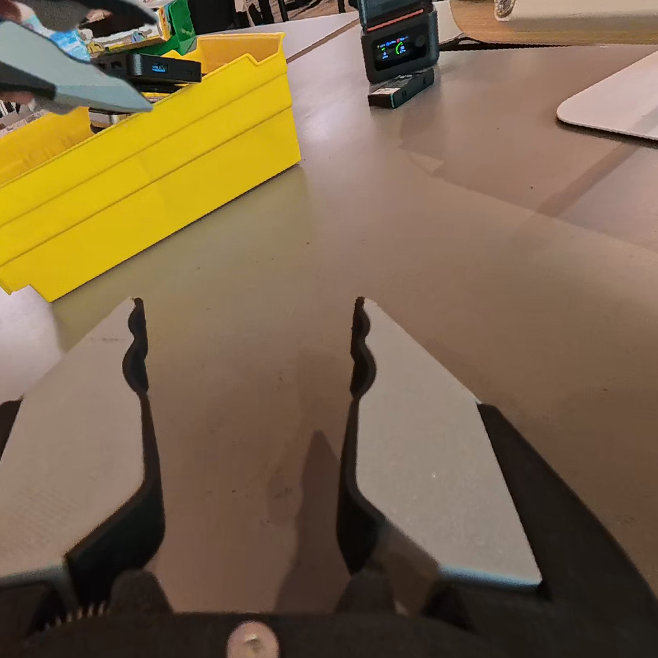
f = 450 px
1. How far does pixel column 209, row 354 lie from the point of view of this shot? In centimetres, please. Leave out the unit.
26.2
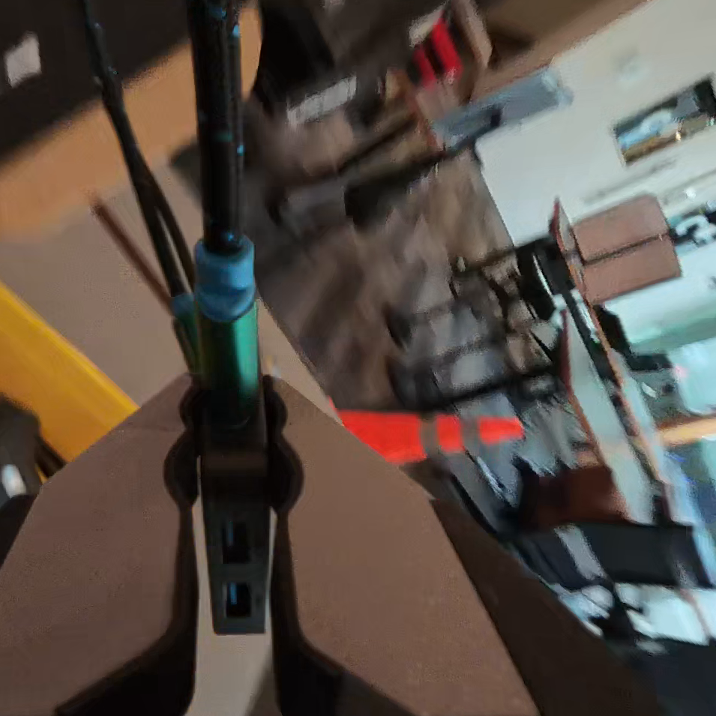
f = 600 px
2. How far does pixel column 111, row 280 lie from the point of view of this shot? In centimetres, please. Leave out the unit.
58.3
